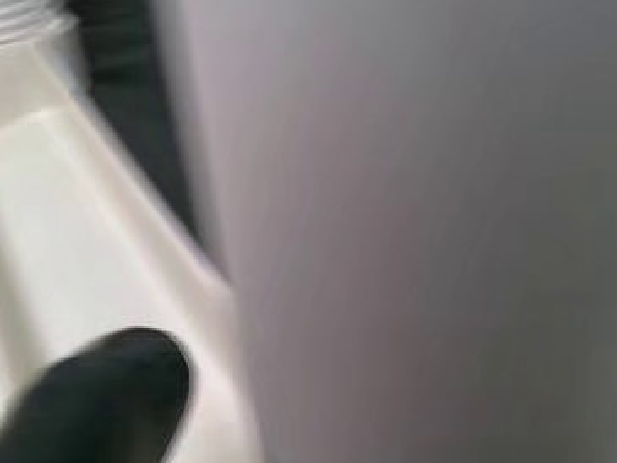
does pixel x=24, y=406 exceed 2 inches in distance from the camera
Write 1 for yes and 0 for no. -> 1
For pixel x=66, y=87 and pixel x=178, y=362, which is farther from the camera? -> pixel x=66, y=87
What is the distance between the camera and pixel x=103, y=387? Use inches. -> ~2.8 inches
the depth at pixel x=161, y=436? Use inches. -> ~2.9 inches
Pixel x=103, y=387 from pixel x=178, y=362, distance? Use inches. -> ~0.5 inches
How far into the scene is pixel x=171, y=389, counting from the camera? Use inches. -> ~3.1 inches
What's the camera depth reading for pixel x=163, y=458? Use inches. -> ~3.0 inches
